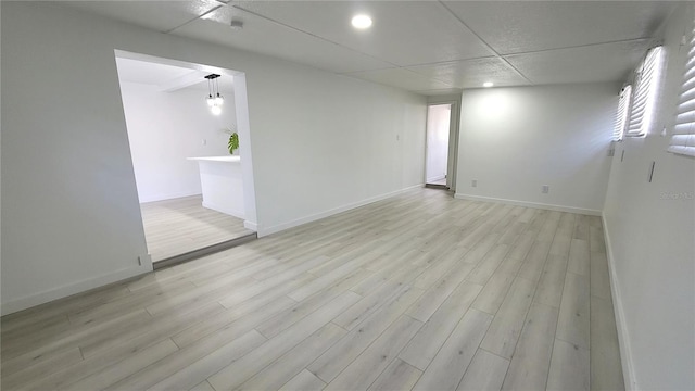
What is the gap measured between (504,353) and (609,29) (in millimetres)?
2807

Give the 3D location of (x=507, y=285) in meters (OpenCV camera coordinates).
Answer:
(1.48, 0.83, 2.62)

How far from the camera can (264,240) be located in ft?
12.4

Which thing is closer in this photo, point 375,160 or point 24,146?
point 24,146

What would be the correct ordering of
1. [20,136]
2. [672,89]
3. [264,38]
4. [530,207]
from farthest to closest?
1. [530,207]
2. [264,38]
3. [20,136]
4. [672,89]

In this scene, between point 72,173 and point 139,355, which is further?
point 72,173

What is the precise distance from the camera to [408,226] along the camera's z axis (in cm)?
435

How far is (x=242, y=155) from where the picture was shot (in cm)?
374

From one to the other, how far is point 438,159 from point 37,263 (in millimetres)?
8601

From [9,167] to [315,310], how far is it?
8.31 feet

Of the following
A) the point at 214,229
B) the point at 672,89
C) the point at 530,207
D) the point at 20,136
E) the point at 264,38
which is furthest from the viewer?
the point at 530,207

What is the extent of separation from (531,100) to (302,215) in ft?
15.4

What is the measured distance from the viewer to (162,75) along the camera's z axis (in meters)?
5.27

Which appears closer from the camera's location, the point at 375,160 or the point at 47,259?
the point at 47,259

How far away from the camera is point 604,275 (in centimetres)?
279

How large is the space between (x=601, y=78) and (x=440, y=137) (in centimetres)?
450

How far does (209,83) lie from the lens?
5.94 m

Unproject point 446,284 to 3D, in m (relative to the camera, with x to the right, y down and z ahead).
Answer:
(0.92, 0.82, 2.64)

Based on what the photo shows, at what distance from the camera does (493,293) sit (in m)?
2.48

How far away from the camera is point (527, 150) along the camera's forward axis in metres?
5.46

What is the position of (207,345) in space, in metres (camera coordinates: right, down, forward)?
(-0.93, 1.00, 1.88)

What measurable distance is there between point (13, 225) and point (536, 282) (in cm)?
439

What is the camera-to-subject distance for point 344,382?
5.23 ft
